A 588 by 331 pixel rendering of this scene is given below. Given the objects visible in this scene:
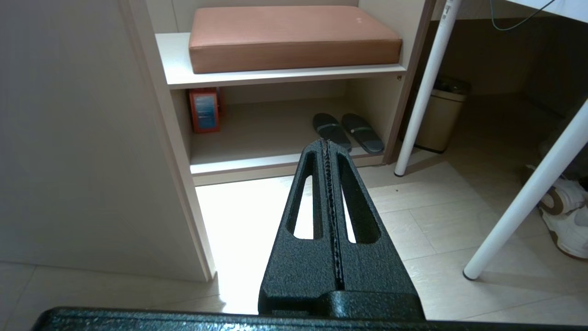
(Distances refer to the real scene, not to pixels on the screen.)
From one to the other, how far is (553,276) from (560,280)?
0.018 m

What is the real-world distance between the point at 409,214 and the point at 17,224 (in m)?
1.168

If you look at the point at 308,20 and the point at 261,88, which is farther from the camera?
the point at 261,88

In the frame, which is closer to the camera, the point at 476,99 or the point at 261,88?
the point at 261,88

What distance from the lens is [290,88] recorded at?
1.463 metres

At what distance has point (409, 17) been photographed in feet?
3.132

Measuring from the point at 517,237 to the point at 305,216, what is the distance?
727 millimetres

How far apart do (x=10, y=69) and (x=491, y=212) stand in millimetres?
1367

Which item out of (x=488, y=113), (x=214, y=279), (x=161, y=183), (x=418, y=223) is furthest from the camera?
(x=488, y=113)

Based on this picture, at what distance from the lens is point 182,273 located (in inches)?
33.11

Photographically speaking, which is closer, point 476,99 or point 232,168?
point 232,168

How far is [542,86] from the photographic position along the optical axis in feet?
5.551

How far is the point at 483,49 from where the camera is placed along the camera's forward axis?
1.595 metres

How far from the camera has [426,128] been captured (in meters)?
1.298

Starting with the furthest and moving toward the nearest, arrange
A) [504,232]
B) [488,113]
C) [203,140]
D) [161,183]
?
[488,113] > [203,140] > [504,232] > [161,183]

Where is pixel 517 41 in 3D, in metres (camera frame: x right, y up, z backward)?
(1.220, 0.693, -1.599)

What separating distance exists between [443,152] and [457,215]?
366 millimetres

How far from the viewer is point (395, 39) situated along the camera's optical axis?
3.255ft

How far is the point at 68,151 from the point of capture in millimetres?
582

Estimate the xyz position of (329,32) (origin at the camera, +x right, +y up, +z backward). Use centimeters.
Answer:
(11.3, 45.1, -98.7)

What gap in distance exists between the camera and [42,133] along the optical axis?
556mm

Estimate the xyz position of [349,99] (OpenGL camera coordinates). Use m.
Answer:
(0.272, 0.339, -1.477)

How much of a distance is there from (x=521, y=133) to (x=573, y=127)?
42.81 inches
